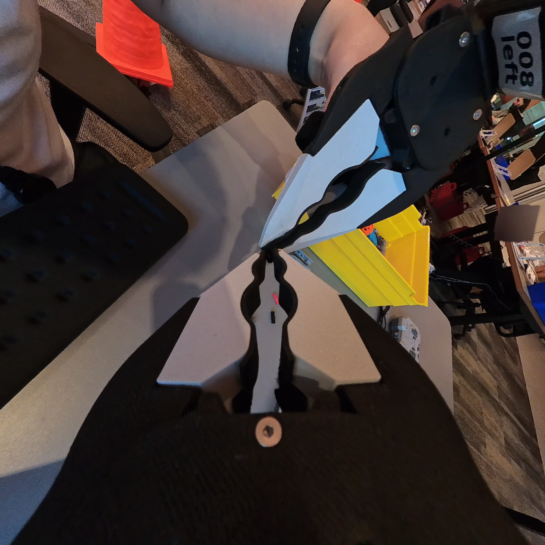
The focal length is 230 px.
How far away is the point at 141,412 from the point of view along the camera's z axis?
57mm

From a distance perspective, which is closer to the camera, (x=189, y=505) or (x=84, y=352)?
(x=189, y=505)

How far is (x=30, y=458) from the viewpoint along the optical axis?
0.527 feet

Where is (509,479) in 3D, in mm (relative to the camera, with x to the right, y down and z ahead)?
(2305, 2010, 2220)

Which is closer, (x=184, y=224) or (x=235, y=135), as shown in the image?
(x=184, y=224)

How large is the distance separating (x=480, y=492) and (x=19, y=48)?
328 millimetres

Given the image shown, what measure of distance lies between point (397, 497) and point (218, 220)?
304mm

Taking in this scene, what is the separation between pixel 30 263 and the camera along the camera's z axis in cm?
17.4

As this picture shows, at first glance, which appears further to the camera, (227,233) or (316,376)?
(227,233)

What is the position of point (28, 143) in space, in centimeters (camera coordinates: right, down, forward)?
(-23.0, -12.1, 21.6)

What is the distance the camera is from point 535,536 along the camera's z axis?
218.3 cm

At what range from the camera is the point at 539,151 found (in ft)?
7.490

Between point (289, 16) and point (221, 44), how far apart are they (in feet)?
0.253

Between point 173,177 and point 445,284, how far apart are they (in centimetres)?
326.8

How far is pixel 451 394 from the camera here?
54.8 cm

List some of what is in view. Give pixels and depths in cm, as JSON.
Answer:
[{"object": "black perforated chair", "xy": [73, 250], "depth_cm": 19.1}, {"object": "yellow bin", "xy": [368, 265], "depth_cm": 35.3}]

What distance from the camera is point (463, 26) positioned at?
0.114 meters

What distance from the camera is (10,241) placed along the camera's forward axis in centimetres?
17.1
